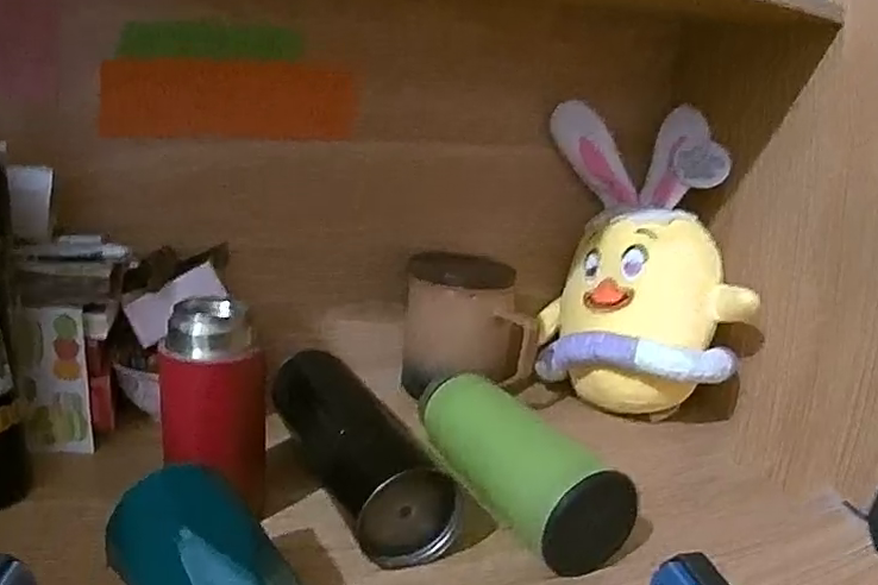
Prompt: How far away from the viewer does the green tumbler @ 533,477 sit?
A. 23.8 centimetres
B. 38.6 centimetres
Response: B.

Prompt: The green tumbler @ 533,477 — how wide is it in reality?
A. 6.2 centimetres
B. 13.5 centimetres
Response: A.

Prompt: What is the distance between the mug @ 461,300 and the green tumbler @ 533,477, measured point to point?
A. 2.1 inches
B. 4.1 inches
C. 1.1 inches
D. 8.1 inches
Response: D.

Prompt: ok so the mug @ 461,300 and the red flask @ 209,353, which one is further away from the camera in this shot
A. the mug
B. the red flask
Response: A.

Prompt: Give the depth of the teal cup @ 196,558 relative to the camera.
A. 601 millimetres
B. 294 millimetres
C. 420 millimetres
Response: B.

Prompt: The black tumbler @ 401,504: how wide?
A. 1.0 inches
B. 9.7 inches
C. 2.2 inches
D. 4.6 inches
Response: C.

